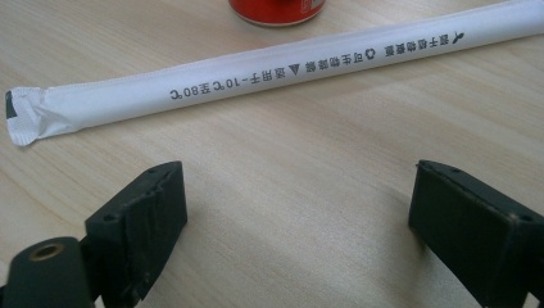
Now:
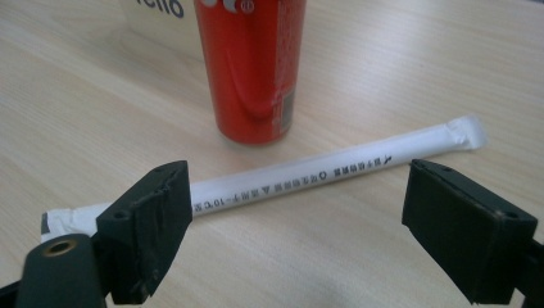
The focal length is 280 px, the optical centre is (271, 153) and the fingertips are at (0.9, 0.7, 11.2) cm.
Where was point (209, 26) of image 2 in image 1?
out of view
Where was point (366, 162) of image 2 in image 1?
[429, 39]
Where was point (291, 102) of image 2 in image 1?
out of view
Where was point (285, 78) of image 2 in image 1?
out of view
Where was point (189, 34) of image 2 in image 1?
out of view
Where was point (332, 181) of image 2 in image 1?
[381, 65]
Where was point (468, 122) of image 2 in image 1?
out of view
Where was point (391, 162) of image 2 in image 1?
[463, 42]
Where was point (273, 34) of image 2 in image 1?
out of view
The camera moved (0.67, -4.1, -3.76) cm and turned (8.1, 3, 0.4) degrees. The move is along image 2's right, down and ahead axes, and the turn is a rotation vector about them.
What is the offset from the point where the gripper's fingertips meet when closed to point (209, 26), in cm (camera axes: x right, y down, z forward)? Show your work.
In image 1: out of view, so can't triangulate
Estimated depth ≈ 13.2 cm
Right of the camera = (x − centre x) × depth / focal length = (209 − 271) × 13.2 / 280 = -2.9 cm
Down from the camera = (y − centre y) × depth / focal length = (26 − 153) × 13.2 / 280 = -6.0 cm
From the fingertips = (right, down, depth) − fingertips = (-2.9, -6.0, 13.2) − (0.9, 0.7, 11.2) = (-3.8, -6.7, 2.0) cm
Would closing now pinch that exact spot? no
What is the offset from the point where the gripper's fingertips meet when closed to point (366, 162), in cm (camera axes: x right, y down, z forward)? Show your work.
In image 1: (429, 39)
Lens distortion: small
With the camera's turn undone = (429, 39) rotated by (-8.1, -3, -0.4) degrees = (403, 84)
Parallax in y = 84 − 162 = -78 px
Pixels from centre = 84 − 153 = -69 px
Depth = (focal length × move down − pixels from centre × move ahead) / parallax = (280 × (-4.1) − (-69) × (-3.76)) / (-78) = (-1148 − 259.44) / (-78) = -1407.44 / (-78) = 18.0 cm
Right of the camera = (x − centre x) × depth / focal length = (366 − 271) × 18.0 / 280 = 6.1 cm
Down from the camera = (y − centre y) × depth / focal length = (162 − 153) × 18.0 / 280 = 0.6 cm
From the fingertips = (right, down, depth) − fingertips = (6.1, 0.6, 18.0) − (0.9, 0.7, 11.2) = (5.2, -0.1, 6.8) cm
Would closing now pinch that exact spot? no
